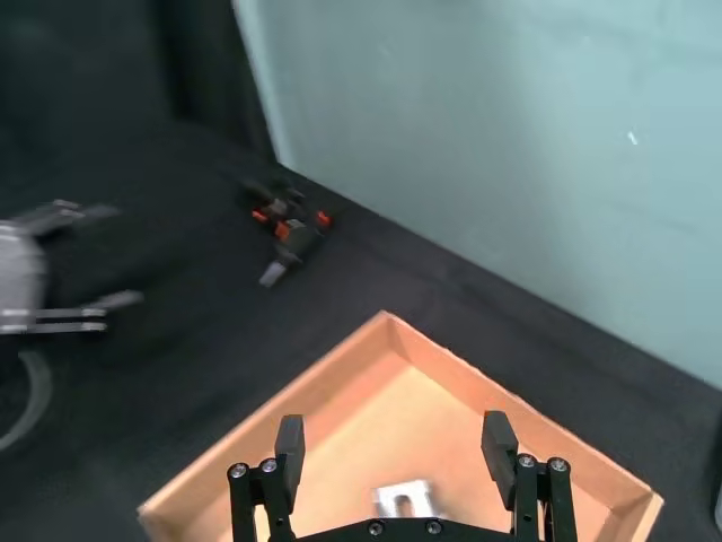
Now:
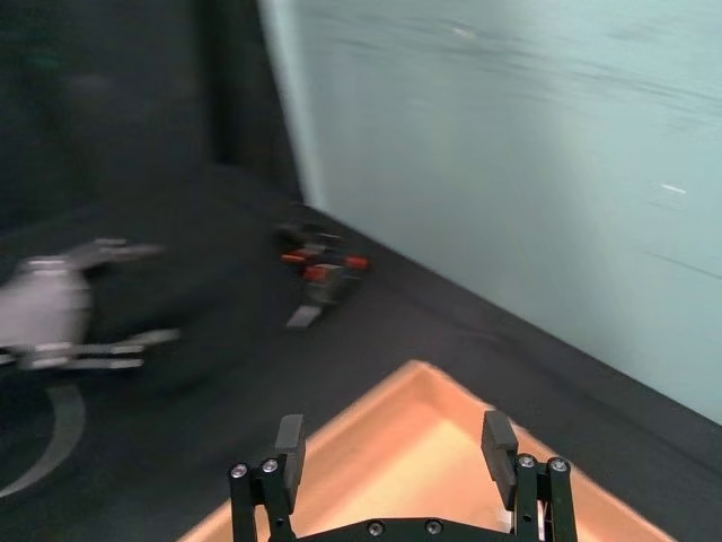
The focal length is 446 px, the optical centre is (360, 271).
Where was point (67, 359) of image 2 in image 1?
[27, 324]
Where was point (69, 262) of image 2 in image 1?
[20, 228]
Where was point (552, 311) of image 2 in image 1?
[516, 262]
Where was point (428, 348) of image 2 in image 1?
[393, 300]
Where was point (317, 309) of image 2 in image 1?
[284, 267]
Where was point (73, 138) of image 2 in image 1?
[14, 93]
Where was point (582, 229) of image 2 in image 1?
[545, 181]
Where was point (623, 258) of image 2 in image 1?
[583, 208]
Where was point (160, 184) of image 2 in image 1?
[116, 143]
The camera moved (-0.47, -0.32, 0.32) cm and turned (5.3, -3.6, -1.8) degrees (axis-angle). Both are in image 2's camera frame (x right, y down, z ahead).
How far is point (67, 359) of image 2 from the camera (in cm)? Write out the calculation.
In image 1: (27, 324)
Lens distortion: small
Corrected for the turn = (27, 324) rotated by (-5.3, 3.6, 1.8) degrees = (62, 353)
Shift in y = 353 - 359 = -6 px, too small to triangulate
Depth by eye ≈ 27.0 cm
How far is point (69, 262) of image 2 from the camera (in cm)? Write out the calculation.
In image 1: (20, 228)
Lens distortion: small
Corrected for the turn = (20, 228) rotated by (-5.3, 3.6, 1.8) degrees = (65, 261)
Shift in x = 65 - 69 = -4 px, too small to triangulate
Depth by eye ≈ 31.1 cm
